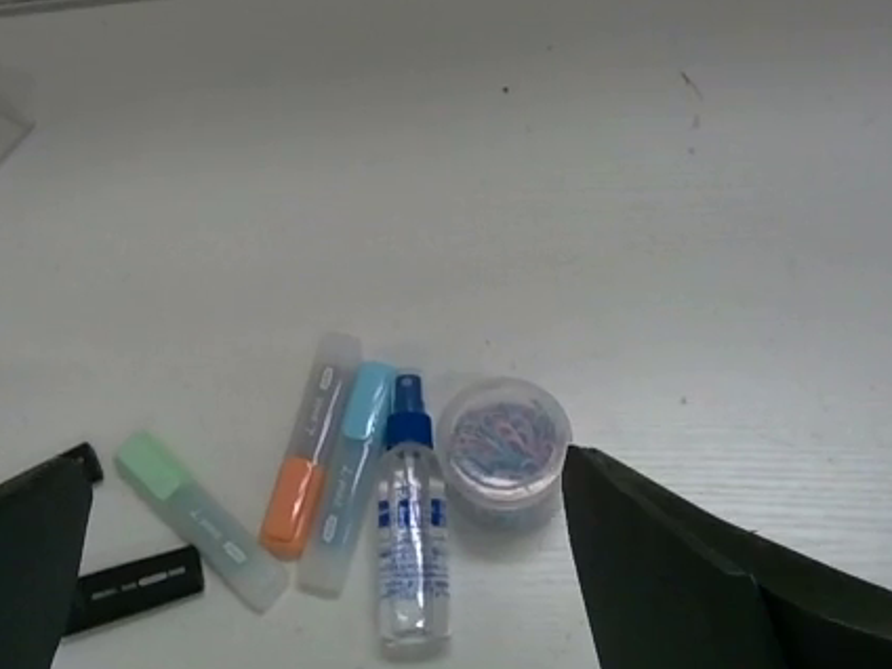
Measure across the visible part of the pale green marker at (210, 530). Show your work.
Actual size ~ 11.4 cm
Opposite edges: (124, 443), (277, 597)
Size in the image = sqrt((277 - 124)**2 + (597 - 443)**2) = 217 px
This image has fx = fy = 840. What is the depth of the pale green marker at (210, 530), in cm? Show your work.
Depth = focal length * actual size / size in the image = 840 * 11.4 / 217 = 44.1 cm
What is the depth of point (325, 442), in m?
0.418
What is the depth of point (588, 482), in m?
0.136
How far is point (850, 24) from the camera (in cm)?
48.4
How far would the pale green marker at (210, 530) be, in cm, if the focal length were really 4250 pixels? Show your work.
Depth = focal length * actual size / size in the image = 4250 * 11.4 / 217 = 223.3 cm
